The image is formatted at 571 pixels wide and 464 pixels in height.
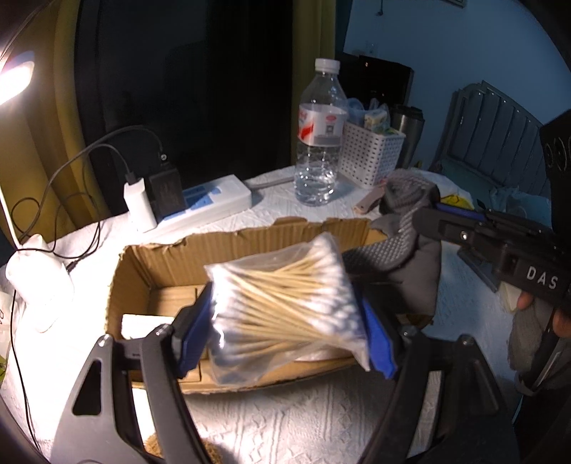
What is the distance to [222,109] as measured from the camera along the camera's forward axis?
0.70 metres

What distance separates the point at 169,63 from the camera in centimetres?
45.1

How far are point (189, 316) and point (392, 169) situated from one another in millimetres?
446

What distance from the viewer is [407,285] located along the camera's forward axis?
0.424 ft

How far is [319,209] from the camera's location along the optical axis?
34.2cm

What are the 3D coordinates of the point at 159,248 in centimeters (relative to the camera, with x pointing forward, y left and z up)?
(18.1, 11.6, -1.7)

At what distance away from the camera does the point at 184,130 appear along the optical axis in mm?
639

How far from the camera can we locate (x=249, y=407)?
0.452 ft

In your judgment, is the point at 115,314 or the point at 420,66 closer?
the point at 115,314

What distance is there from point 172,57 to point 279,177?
0.54 m

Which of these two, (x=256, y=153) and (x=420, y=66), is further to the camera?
(x=420, y=66)

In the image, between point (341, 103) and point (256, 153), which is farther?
point (256, 153)

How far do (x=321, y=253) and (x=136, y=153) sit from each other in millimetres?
697

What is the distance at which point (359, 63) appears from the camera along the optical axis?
123.8 centimetres

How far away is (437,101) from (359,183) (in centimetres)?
180.7

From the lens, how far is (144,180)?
0.23 m

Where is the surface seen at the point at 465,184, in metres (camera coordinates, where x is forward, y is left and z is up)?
(1.183, -1.347, 0.343)
